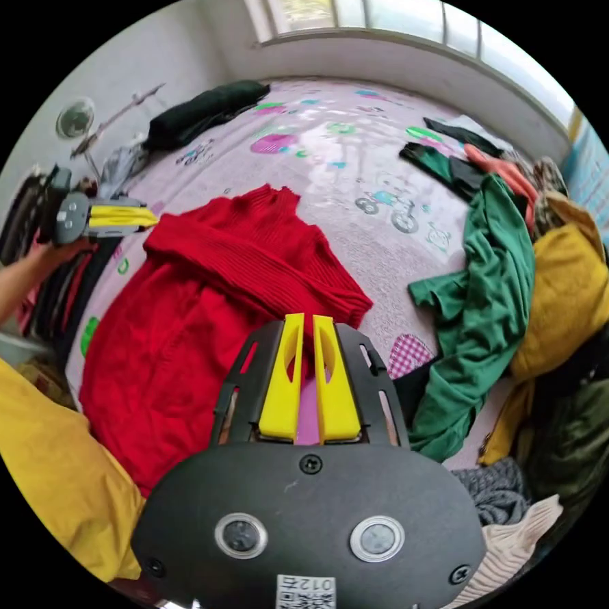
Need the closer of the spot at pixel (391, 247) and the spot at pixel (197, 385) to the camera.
The spot at pixel (197, 385).
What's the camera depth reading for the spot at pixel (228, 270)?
About 245 millimetres.
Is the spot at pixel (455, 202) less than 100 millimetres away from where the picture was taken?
No.
